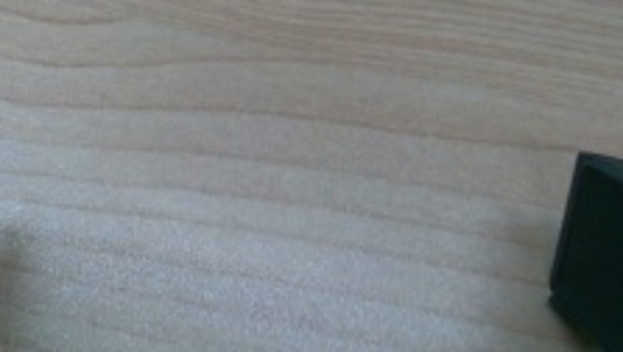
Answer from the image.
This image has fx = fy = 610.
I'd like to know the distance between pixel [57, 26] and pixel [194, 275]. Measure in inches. Just about 2.3 in.
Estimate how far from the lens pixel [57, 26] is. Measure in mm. Approximately 114 mm.
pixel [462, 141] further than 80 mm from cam Yes
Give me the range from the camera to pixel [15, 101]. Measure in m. Close to 0.106 m.
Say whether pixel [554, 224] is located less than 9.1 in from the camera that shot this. Yes
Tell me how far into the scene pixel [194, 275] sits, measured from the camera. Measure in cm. About 10.0 cm from the camera.
